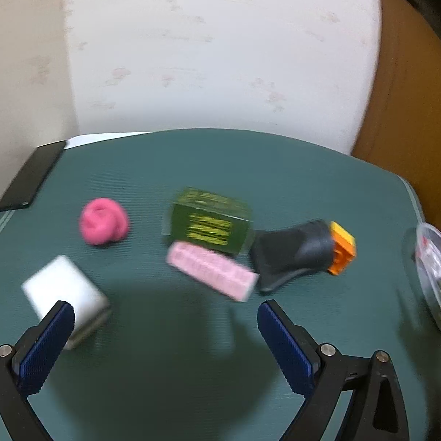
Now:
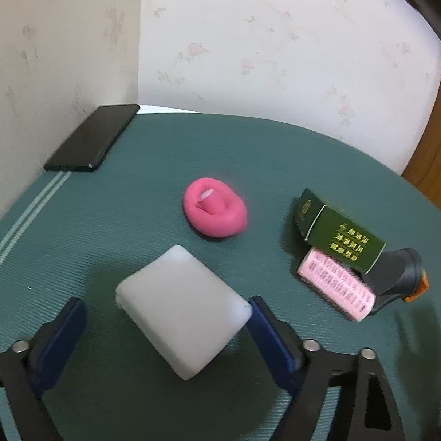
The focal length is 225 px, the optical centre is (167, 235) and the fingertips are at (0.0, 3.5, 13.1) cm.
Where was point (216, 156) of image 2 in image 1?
[117, 176]
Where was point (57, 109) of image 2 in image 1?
out of view
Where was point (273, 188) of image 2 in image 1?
[164, 193]
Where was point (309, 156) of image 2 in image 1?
[208, 155]
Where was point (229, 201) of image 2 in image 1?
[104, 215]
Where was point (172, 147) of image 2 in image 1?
[84, 176]
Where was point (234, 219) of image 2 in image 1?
[106, 228]
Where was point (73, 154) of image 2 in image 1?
[14, 196]
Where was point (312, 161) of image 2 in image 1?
[211, 159]
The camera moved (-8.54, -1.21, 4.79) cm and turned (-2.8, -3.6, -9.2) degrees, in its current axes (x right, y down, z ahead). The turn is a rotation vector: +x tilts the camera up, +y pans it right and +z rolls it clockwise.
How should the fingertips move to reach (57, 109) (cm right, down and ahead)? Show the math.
In image 1: out of view, so can't triangulate
Depth by eye ≈ 22.4 cm
Right of the camera ≈ -13.7 cm
Down from the camera ≈ -15.8 cm
From the fingertips = (right, down, depth) - fingertips = (-13.7, -15.8, 22.4) - (0.0, 3.5, 13.1) = (-13.7, -19.3, 9.3) cm
Between the fingers? no
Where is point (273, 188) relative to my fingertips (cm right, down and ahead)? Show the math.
In image 1: (164, 193)
Lens distortion: too large to triangulate
Depth by eye ≈ 20.2 cm
Right of the camera ≈ 10.5 cm
Down from the camera ≈ -4.8 cm
From the fingertips = (right, down, depth) - fingertips = (10.5, -4.8, 20.2) - (0.0, 3.5, 13.1) = (10.5, -8.3, 7.1) cm
Between the fingers? no
